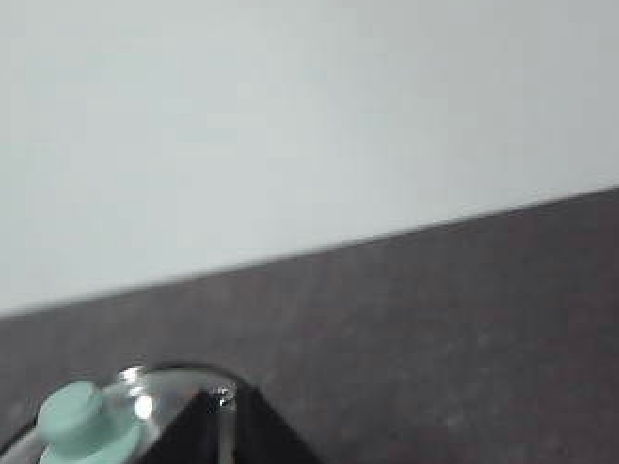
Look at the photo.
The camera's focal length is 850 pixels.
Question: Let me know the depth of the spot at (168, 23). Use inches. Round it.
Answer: 31

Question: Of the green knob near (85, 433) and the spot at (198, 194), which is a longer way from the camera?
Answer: spot at (198, 194)

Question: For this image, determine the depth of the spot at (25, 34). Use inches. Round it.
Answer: 32

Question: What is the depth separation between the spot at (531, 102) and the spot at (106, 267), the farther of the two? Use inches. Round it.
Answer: 7

